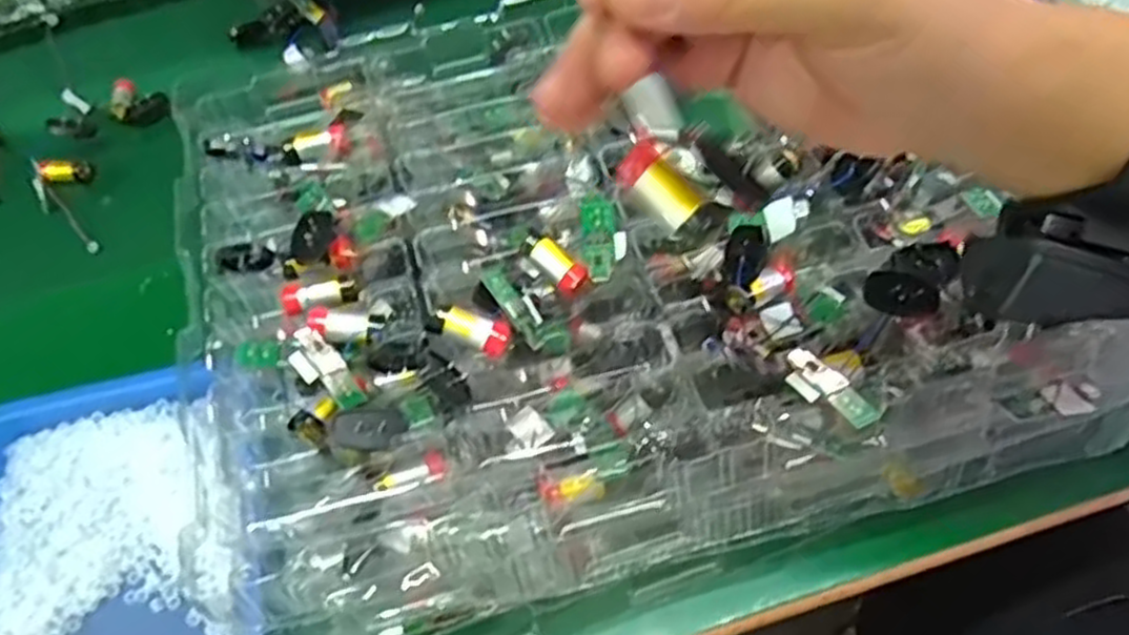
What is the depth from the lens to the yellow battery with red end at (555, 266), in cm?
38.9
